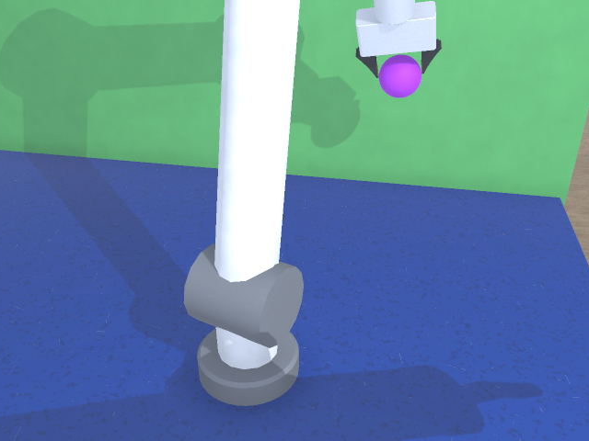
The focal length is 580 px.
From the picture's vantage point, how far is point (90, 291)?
32.96 inches

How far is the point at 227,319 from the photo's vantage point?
1.972ft

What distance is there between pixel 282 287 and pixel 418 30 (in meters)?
0.436

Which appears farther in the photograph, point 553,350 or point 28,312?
point 28,312

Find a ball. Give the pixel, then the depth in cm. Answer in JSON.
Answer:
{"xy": [399, 76], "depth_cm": 87.4}

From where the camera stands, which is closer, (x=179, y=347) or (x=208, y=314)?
(x=208, y=314)

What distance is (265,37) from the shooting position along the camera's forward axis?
20.17 inches

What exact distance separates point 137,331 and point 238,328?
219mm

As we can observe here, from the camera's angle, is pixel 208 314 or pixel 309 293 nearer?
pixel 208 314

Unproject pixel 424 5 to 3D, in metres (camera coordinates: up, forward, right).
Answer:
(0.301, 0.804, 0.182)

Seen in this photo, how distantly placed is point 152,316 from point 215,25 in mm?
573

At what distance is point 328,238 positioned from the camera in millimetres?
965

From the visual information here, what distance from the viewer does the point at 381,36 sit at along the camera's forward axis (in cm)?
82.1

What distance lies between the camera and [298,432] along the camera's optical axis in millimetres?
614

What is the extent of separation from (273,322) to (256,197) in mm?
138

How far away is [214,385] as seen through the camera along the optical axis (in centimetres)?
64.0

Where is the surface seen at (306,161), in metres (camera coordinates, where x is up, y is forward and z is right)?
(0.120, 1.168, 0.023)

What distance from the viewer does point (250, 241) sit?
0.580m
